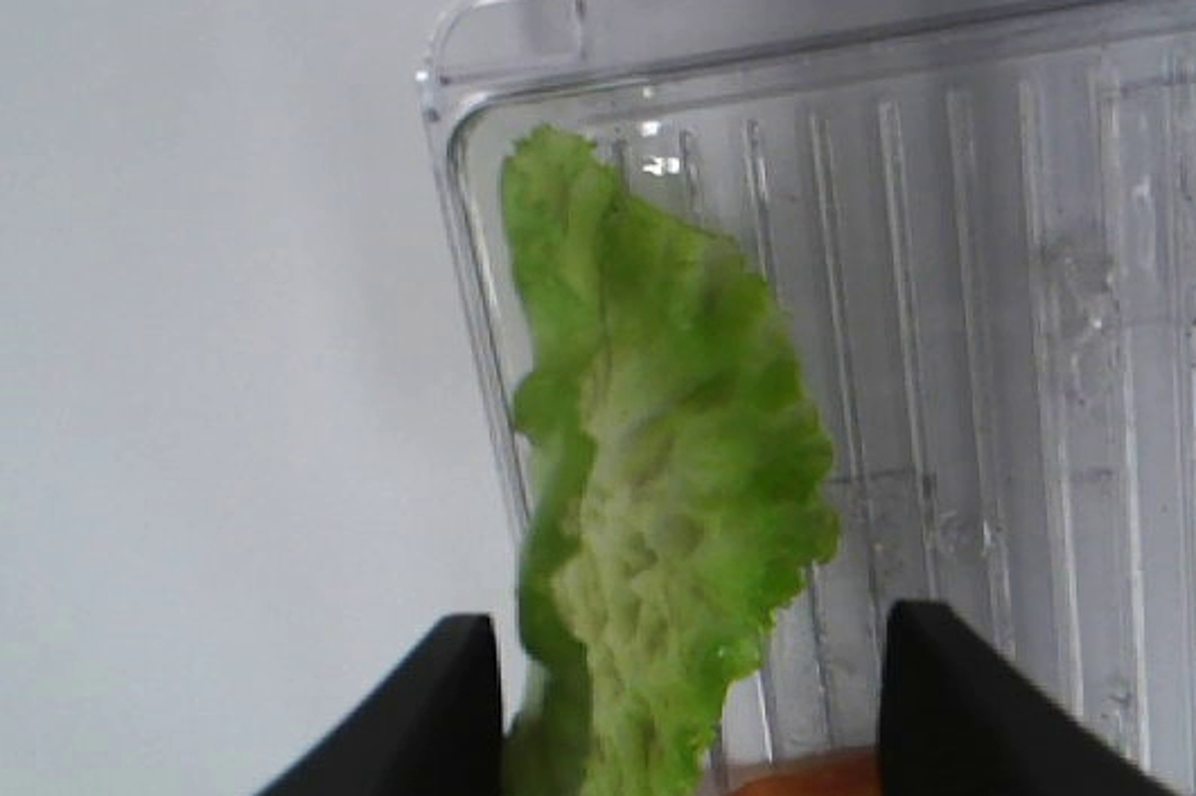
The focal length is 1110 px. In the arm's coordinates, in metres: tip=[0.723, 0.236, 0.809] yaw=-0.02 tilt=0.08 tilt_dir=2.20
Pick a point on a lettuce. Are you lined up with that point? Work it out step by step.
Lettuce: pixel (682, 517)
Where the gripper would land: (695, 469)
Offset right in the image ≈ -0.002 m
Offset up in the image ≈ -0.008 m
Image right, in the arm's axes = (cos(yaw), sin(yaw)) = (cos(-0.02), sin(-0.02)) = (1.000, -0.020)
Image up, in the arm's axes = (-sin(yaw), cos(yaw)) = (0.020, 1.000)
Move = offset right * image right + offset up * image up = -0.002 * (1.000, -0.020) + (-0.008) * (0.020, 1.000) = (-0.002, -0.008) m
Target = tip + move = (0.723, 0.236) + (-0.002, -0.008) = (0.721, 0.228) m
Distance to move = sqrt((-0.002)^2 + (-0.008)^2) = 0.008 m
Lined up (within 0.02 m)? 0.008 < 0.02, so yes
